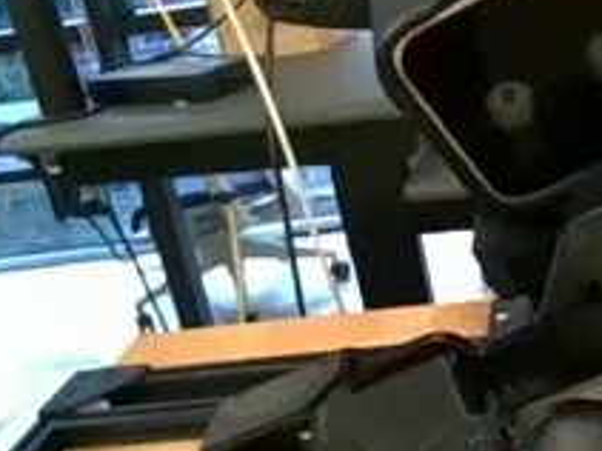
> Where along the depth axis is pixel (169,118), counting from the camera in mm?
I'd say 1001 mm.
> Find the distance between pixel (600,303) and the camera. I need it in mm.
Close to 161 mm.
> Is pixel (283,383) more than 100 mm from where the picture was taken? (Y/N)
Y
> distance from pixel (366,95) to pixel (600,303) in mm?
760 mm
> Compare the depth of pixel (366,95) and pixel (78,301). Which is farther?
Pixel (78,301) sits farther back.
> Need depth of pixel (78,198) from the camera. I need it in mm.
Its depth is about 1114 mm.
